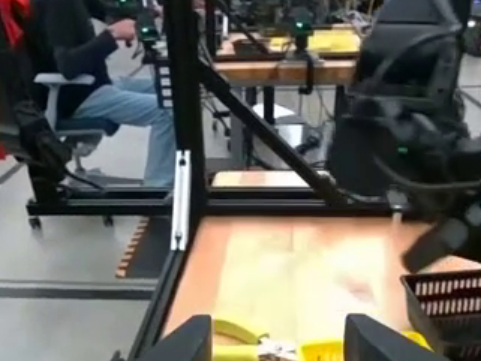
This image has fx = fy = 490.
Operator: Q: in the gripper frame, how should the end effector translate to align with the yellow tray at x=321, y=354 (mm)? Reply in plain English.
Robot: Needs 63 millimeters to the right and 178 millimeters down to point at the yellow tray at x=321, y=354.
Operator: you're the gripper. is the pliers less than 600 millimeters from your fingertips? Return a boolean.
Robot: true
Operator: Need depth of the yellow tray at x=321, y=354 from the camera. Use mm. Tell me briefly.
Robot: 429 millimeters or so.
